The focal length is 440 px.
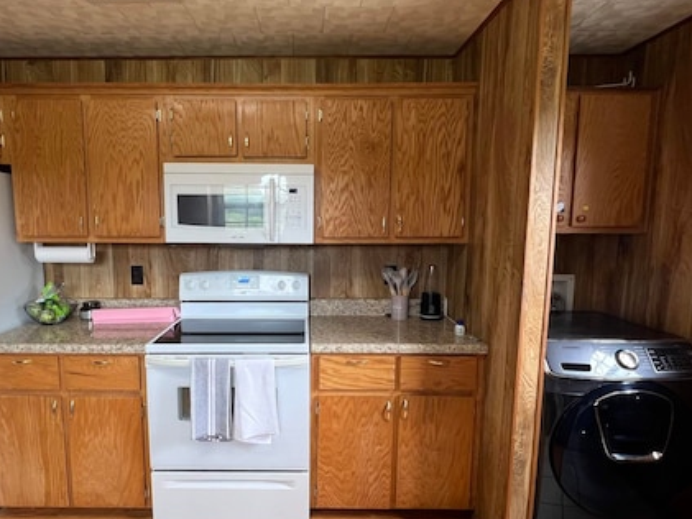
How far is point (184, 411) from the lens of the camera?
6.88 ft

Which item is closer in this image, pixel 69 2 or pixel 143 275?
pixel 69 2

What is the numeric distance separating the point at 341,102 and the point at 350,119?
105mm

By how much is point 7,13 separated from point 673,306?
3607 millimetres

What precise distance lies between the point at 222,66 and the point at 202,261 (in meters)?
1.22

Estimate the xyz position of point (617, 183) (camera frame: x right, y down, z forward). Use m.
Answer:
(1.42, -0.40, 2.51)

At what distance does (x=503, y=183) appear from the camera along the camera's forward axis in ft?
7.00

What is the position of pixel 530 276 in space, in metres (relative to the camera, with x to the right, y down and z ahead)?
(0.74, 0.07, 1.89)

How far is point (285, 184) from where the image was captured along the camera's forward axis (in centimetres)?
239

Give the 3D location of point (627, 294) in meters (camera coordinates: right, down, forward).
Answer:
(1.61, 0.21, 2.73)

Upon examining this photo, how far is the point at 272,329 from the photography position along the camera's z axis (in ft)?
7.92

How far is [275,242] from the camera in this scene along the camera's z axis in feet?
7.96

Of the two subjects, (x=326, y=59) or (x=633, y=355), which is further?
(x=326, y=59)

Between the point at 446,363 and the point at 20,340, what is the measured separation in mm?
2169

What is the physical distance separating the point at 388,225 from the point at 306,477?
1.41 metres

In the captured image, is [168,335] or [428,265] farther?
[428,265]

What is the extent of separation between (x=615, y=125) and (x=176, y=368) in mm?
2589

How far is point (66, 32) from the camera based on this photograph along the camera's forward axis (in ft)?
7.19

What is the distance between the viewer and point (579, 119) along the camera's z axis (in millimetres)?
2458

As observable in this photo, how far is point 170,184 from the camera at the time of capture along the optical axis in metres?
2.34

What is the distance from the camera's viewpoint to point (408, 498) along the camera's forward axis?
2298 millimetres
